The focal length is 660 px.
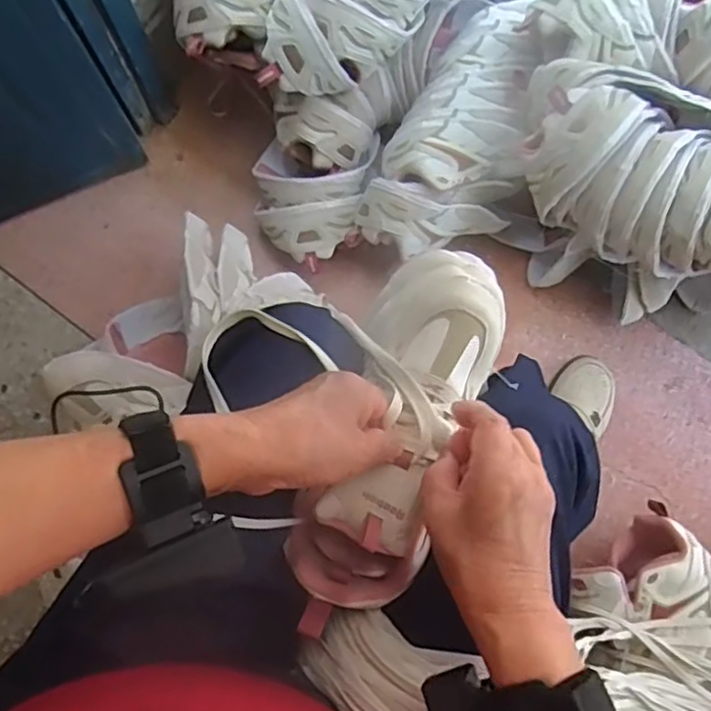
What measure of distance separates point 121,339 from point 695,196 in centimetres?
72.5

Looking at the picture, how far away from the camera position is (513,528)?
0.34 meters

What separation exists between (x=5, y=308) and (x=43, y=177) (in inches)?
7.78

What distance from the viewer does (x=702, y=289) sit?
3.298ft

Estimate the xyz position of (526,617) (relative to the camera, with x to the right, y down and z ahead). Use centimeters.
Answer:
(8.5, 13.0, 32.8)

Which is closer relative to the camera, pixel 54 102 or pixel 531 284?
pixel 54 102

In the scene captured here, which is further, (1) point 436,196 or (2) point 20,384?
(2) point 20,384

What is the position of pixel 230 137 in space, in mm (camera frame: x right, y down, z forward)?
(-197, -344, 1039)

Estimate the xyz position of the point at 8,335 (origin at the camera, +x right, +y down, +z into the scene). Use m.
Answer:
(-0.502, -0.028, 0.953)

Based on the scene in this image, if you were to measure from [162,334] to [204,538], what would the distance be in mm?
567

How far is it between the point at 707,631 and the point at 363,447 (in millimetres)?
603

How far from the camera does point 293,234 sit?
0.92 metres

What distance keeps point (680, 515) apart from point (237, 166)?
82.5 cm

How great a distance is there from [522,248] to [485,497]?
70.7cm

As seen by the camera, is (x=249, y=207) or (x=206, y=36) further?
(x=249, y=207)

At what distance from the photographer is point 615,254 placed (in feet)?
2.89

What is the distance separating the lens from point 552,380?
935 millimetres

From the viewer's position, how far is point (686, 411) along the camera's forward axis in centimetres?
95.1

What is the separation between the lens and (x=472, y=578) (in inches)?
13.51

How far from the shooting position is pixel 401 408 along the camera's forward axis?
16.41 inches

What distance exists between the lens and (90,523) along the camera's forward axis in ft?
0.99
